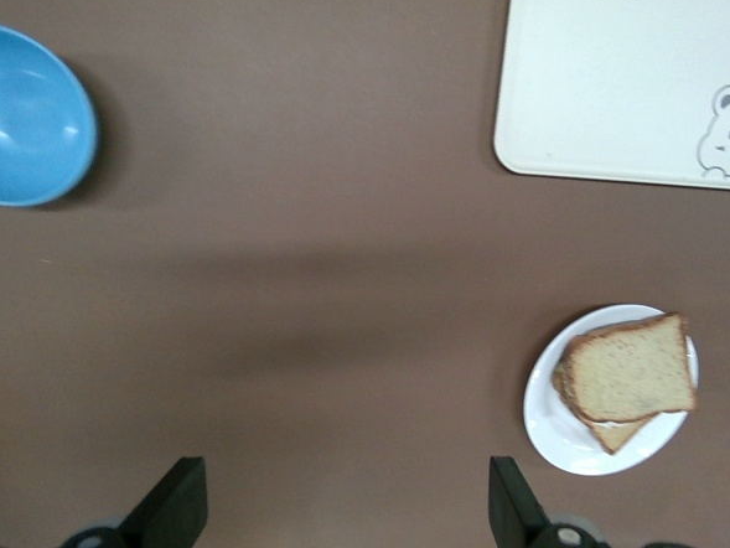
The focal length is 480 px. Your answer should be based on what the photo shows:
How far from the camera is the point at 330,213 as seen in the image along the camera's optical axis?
19.12 inches

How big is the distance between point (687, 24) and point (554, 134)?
0.578 feet

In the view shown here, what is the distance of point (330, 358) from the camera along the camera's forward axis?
521 mm

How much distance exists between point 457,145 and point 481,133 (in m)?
0.03

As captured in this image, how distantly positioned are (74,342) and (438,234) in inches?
15.01

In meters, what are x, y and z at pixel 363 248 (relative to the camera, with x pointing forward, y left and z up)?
(0.499, 0.001, 0.026)

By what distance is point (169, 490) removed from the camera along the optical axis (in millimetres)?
127

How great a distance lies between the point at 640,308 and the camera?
52.5cm

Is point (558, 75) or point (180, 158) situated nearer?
point (180, 158)

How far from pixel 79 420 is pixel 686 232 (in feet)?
2.30

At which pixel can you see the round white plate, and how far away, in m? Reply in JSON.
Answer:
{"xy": [549, 417], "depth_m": 0.566}

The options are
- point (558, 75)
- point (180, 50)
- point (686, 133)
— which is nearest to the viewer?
point (180, 50)

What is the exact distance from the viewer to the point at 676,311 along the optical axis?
0.52 m

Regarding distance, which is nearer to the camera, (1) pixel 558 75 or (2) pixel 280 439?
(1) pixel 558 75

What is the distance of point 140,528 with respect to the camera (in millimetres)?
114

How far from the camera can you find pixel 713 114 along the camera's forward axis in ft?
1.69

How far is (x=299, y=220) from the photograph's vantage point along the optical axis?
19.01 inches

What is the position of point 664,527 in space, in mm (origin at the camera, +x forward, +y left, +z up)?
(655, -426, -360)
